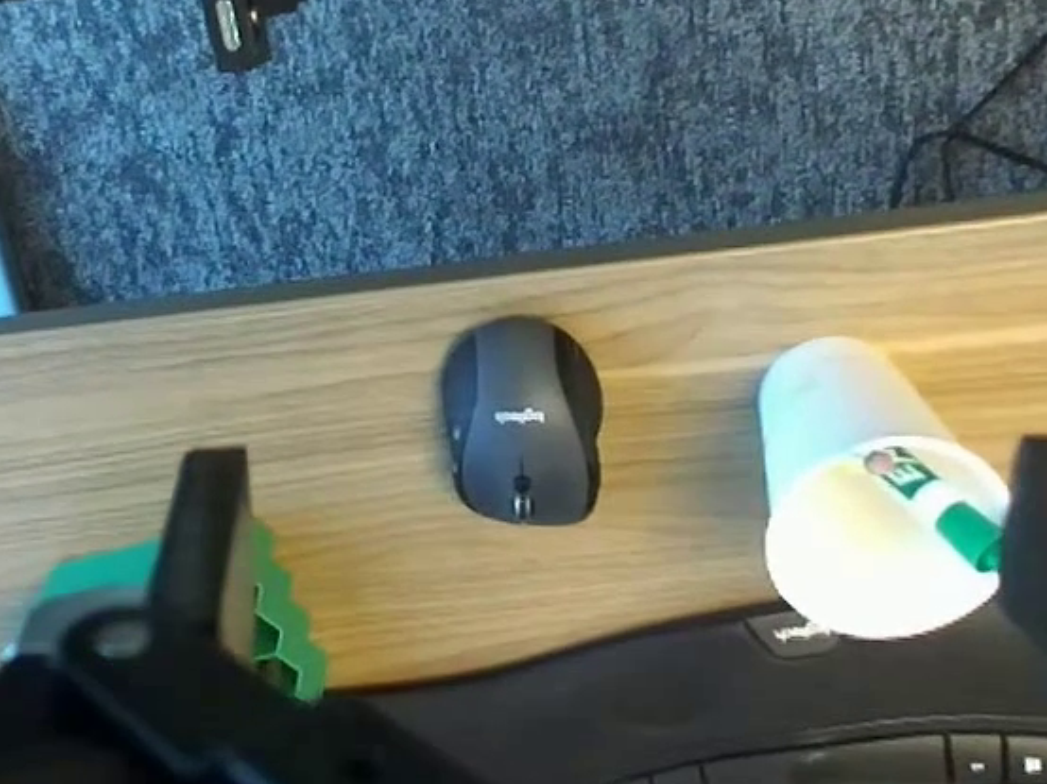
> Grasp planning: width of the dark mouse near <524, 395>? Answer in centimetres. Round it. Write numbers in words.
Seven centimetres.
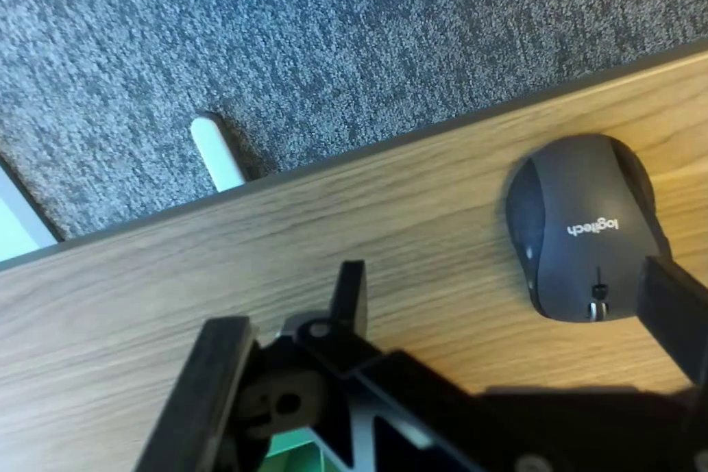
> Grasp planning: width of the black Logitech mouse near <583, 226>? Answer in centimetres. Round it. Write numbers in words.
Six centimetres.
